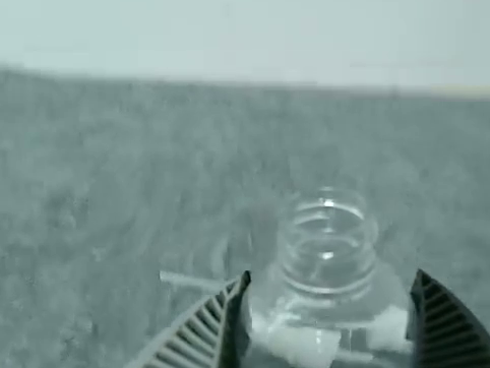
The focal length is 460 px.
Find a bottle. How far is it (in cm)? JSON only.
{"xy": [327, 347], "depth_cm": 11.8}
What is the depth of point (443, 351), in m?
0.10
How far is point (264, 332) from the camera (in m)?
0.12
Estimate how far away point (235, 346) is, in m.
0.11
